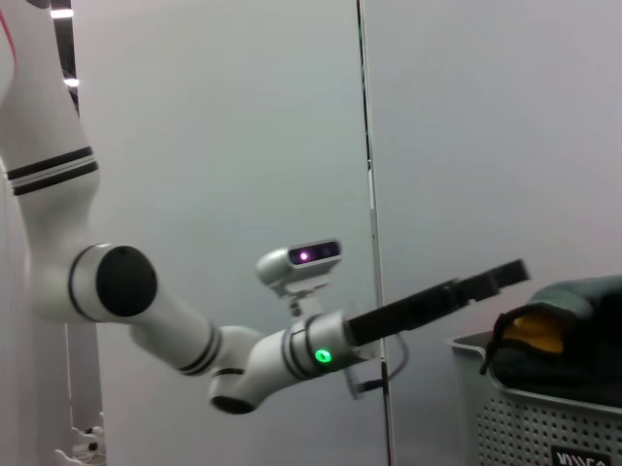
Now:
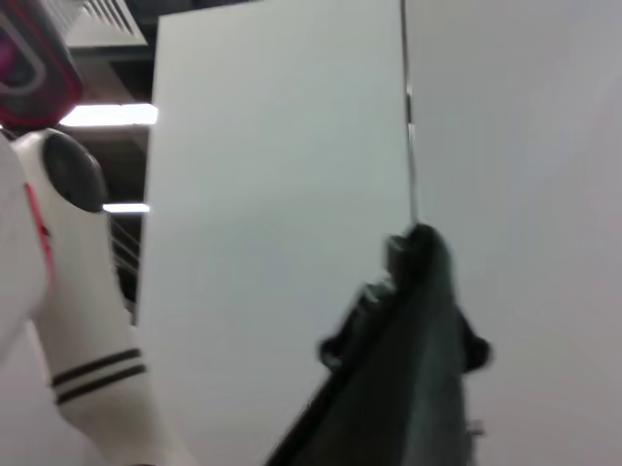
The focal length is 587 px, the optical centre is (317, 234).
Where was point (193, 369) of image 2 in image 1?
[150, 164]
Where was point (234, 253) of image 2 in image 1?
[176, 47]
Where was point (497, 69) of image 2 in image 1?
out of view
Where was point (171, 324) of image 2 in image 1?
[121, 123]
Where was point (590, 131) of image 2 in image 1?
out of view
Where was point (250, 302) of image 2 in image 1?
[198, 97]
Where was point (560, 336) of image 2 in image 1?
[490, 110]
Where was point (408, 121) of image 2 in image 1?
out of view
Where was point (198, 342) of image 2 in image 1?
[151, 139]
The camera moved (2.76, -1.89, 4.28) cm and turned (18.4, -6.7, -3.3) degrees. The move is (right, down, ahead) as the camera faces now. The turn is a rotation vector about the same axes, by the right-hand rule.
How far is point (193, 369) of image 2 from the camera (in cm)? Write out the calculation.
In image 1: (150, 164)
Lens distortion: small
With the camera's turn undone = (150, 164) rotated by (-18.4, 6.7, 3.3) degrees = (220, 346)
Parallax in x = 220 - 193 = 27 px
Pixels from centre = 220 - 317 = -97 px
Depth = (focal length * move right - pixels from centre * move ahead) / parallax = (587 * 2.76 - (-97) * 4.28) / 27 = (1620.12 - (-415.16)) / 27 = 2035.28 / 27 = 75.4 cm
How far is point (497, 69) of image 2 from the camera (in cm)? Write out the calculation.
In image 1: out of view, so can't triangulate
Estimated depth: about 76.2 cm
